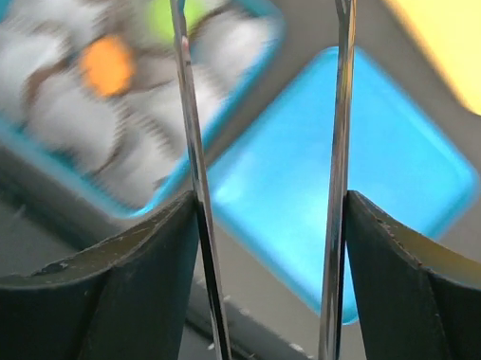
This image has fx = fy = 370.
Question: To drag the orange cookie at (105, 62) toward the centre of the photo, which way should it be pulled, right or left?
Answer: Right.

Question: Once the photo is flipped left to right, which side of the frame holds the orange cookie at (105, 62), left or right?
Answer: Right.

